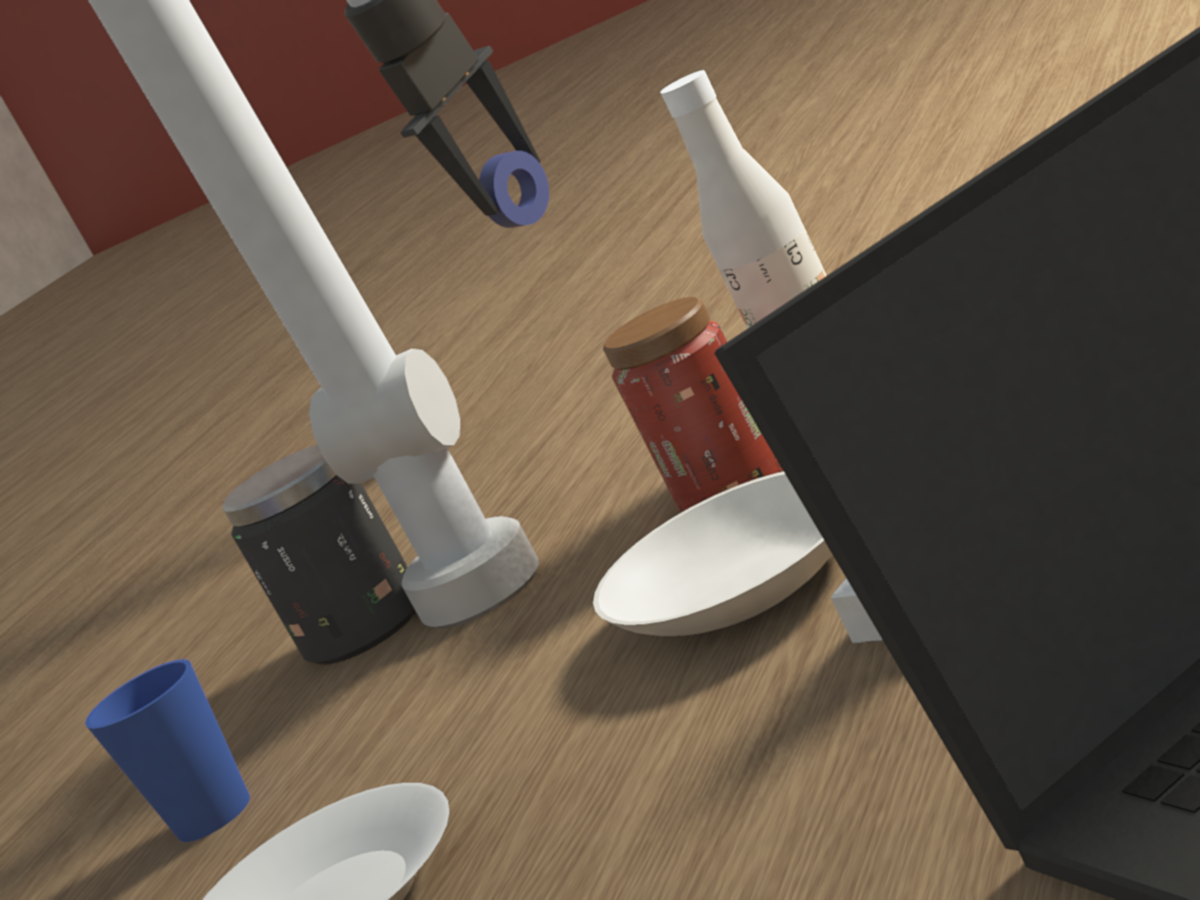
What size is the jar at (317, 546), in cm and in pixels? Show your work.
Real size ≈ 13.7 cm
Edges: (270, 465), (375, 645)
Size in pixels = √((375 − 270)² + (645 − 465)²) = 208 px
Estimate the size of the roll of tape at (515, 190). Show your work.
Real size ≈ 5.9 cm
Edges: (506, 153), (525, 225)
Size in pixels = √((525 − 506)² + (225 − 153)²) = 74 px
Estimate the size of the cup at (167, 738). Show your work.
Real size ≈ 10.2 cm
Edges: (129, 681), (225, 824)
Size in pixels = √((225 − 129)² + (824 − 681)²) = 172 px
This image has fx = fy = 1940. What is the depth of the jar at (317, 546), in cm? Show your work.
Distance = focal length × real size ÷ size in pixels = 1940 × 13.7 ÷ 208 = 127.8 cm
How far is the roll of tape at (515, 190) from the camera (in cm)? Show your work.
Distance = focal length × real size ÷ size in pixels = 1940 × 5.9 ÷ 74 = 154.7 cm
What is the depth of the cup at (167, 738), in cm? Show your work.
Distance = focal length × real size ÷ size in pixels = 1940 × 10.2 ÷ 172 = 115.0 cm
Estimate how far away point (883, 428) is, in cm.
68.6
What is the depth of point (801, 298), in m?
0.679
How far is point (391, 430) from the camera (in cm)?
117.6
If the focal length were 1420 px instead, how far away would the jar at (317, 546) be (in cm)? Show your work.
Distance = focal length × real size ÷ size in pixels = 1420 × 13.7 ÷ 208 = 93.5 cm
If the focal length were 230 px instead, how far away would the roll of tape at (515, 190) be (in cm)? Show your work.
Distance = focal length × real size ÷ size in pixels = 230 × 5.9 ÷ 74 = 18.3 cm
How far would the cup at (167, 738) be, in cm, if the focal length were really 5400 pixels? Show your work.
Distance = focal length × real size ÷ size in pixels = 5400 × 10.2 ÷ 172 = 320.2 cm
